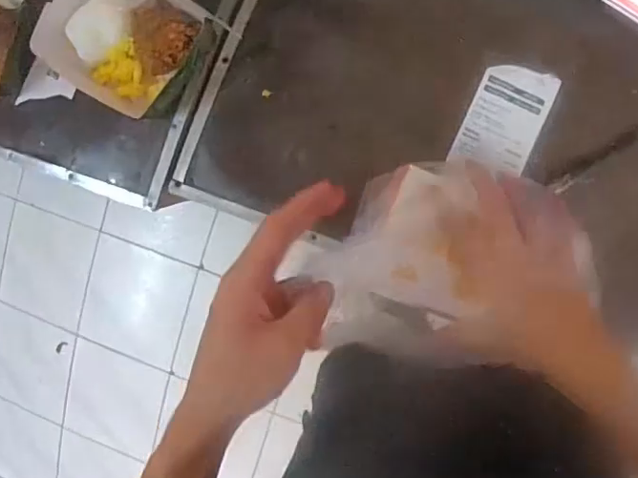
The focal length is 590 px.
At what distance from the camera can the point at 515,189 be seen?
48.3cm

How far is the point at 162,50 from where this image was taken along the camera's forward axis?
1.904 feet

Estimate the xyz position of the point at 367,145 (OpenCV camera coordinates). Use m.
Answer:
(0.049, -0.100, 0.623)

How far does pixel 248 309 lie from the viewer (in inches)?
14.22

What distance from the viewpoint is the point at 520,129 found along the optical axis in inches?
23.31

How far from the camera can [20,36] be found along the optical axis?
583 millimetres

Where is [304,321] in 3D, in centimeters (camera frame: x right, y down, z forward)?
(-1.0, 5.2, 37.2)

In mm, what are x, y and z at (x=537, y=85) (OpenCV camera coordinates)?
(223, -170, 580)

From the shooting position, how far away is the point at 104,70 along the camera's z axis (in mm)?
608

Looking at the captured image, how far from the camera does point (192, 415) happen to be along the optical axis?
0.34 m

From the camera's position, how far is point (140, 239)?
1.51 meters

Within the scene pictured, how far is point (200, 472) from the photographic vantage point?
0.34 meters
